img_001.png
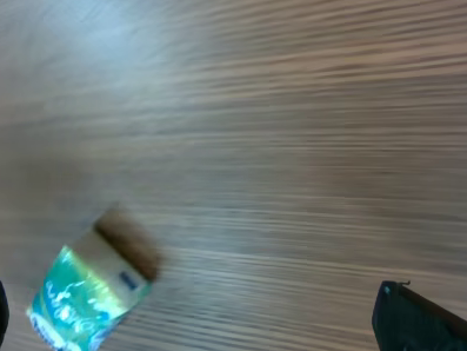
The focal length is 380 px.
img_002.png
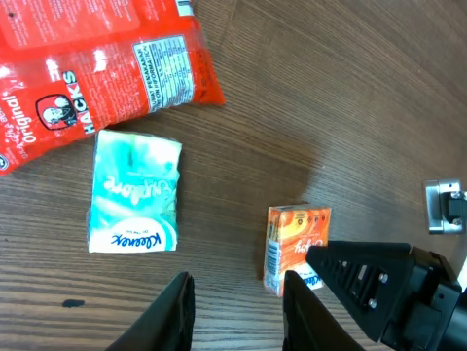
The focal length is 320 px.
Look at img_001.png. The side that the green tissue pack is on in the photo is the left.
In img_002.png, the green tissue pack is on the left.
